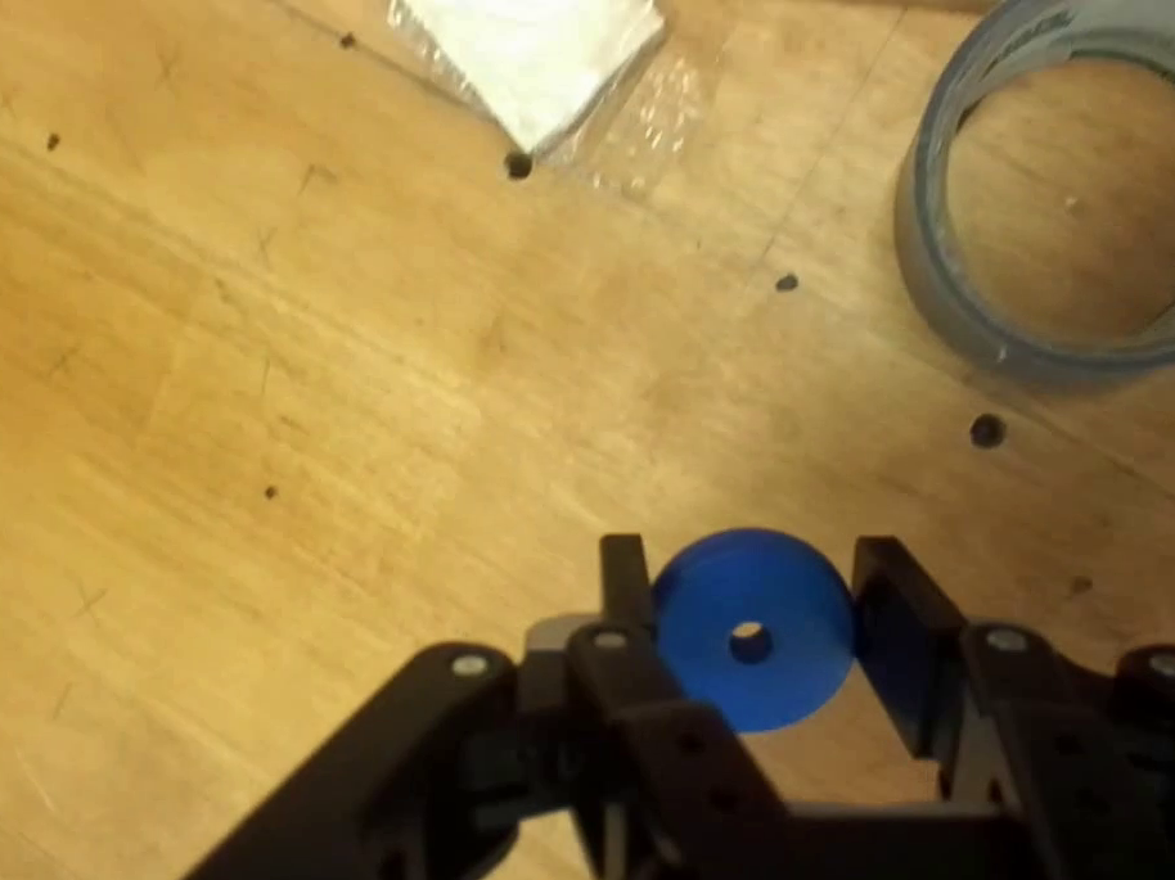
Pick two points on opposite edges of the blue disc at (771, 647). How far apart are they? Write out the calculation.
Real span ≈ 3.6 cm
Endpoints: (700, 539), (814, 712)
Span in the image = sqrt((814 - 700)^2 + (712 - 539)^2) = 207 px
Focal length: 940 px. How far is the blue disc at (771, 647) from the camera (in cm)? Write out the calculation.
Depth = focal length * real span / span in the image = 940 * 3.6 / 207 = 16.3 cm
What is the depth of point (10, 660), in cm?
34.4
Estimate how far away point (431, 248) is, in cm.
29.7
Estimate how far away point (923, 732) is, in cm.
13.8
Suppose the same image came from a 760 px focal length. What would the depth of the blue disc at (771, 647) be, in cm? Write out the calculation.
Depth = focal length * real span / span in the image = 760 * 3.6 / 207 = 13.2 cm
